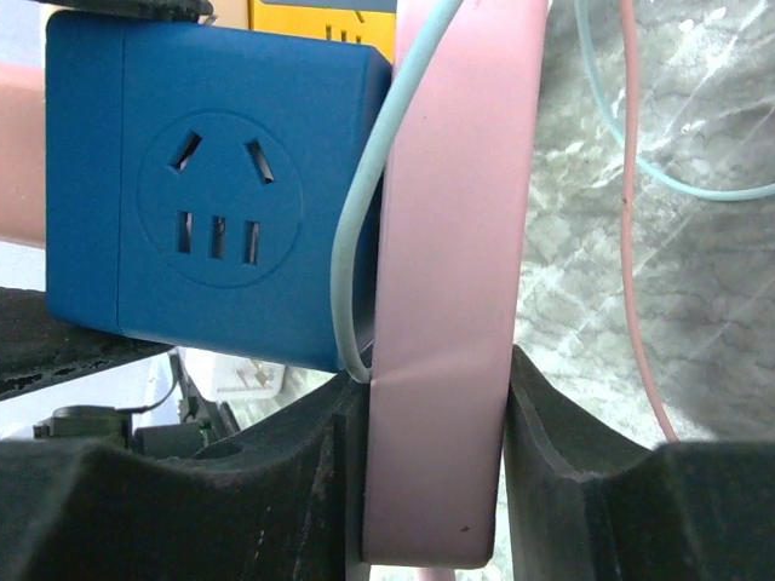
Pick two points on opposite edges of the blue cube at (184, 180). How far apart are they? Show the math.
Actual size ≈ 5.5 cm
Edges: (46, 158), (341, 207)
Size in pixels = √((341 - 46)² + (207 - 158)²) = 299 px
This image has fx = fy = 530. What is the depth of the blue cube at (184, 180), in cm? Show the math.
Distance from the camera = focal length · actual size / size in pixels = 530 · 5.5 / 299 = 9.7 cm
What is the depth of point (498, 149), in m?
0.096
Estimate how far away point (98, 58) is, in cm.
8.8
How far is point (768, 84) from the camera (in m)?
0.156
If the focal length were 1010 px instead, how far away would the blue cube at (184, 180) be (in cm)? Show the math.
Distance from the camera = focal length · actual size / size in pixels = 1010 · 5.5 / 299 = 18.6 cm
